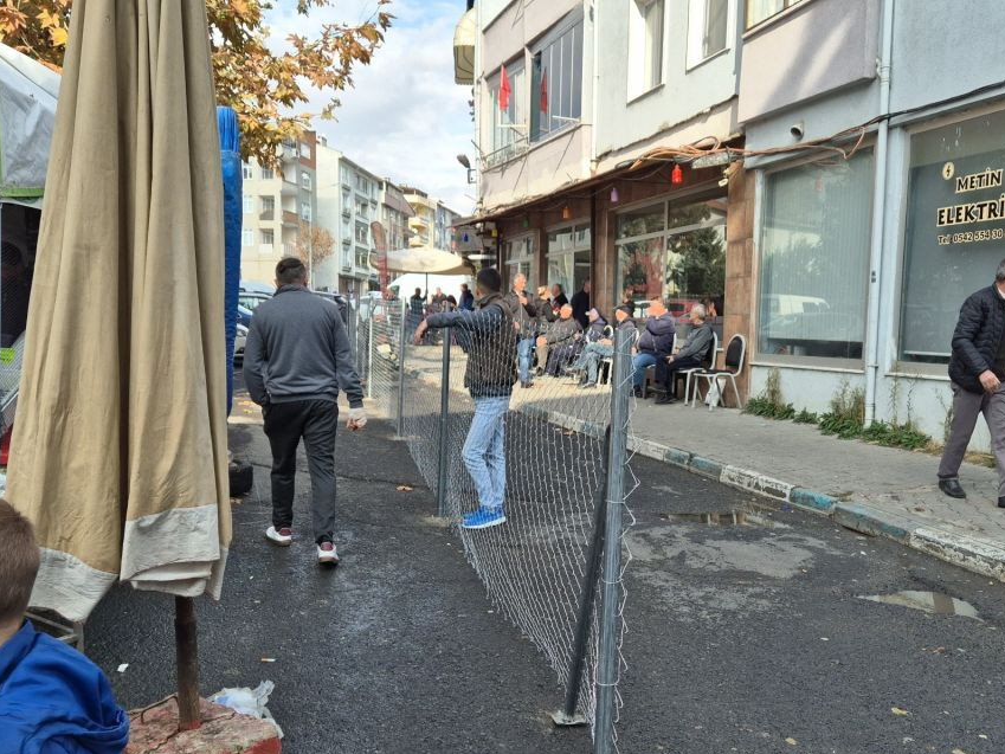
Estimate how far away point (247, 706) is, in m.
3.352
